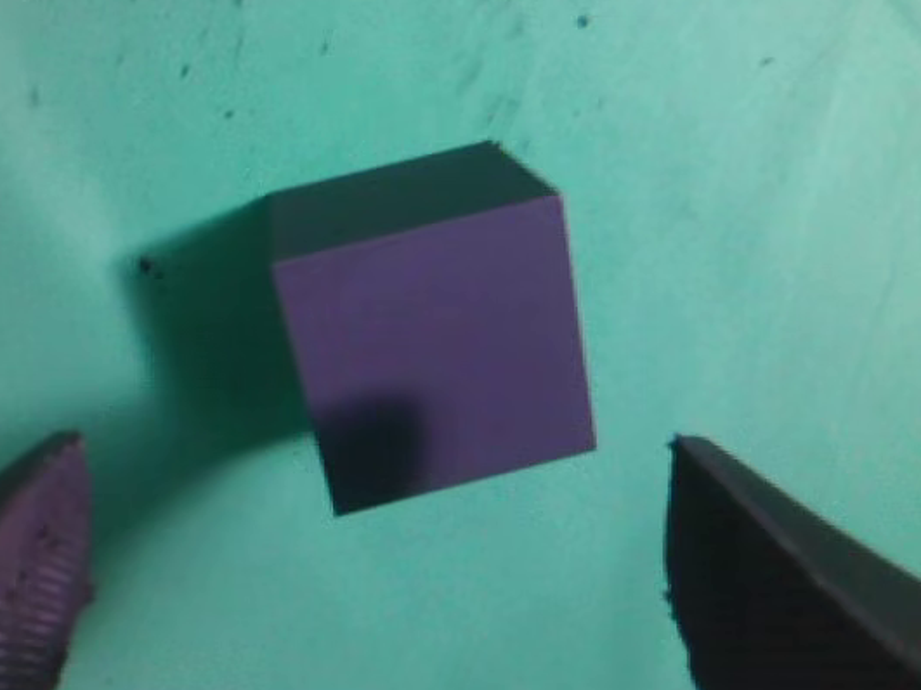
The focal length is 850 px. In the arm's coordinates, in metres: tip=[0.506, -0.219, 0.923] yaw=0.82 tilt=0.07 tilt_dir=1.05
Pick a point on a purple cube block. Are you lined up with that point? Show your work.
Purple cube block: at (432, 351)
Spot straight below the gripper: (351, 280)
Error right in the image ≈ 0.016 m
Error up in the image ≈ -0.015 m
Image right, in the arm's axes = (cos(yaw), sin(yaw)) = (cos(0.82), sin(0.82)) = (0.682, 0.731)
Image up, in the arm's axes = (-sin(yaw), cos(yaw)) = (-0.731, 0.682)
Move = error right · image right + error up · image up = 0.016 · (0.682, 0.731) + (-0.015) · (-0.731, 0.682) = (0.022, 0.001) m
New position = tip + move = (0.506, -0.219) + (0.022, 0.001) = (0.528, -0.218) m
Length of the move = √(0.022² + 0.001²) = 0.022 m
Lined up (within 0.02 m)? 0.022 ≥ 0.02, so no
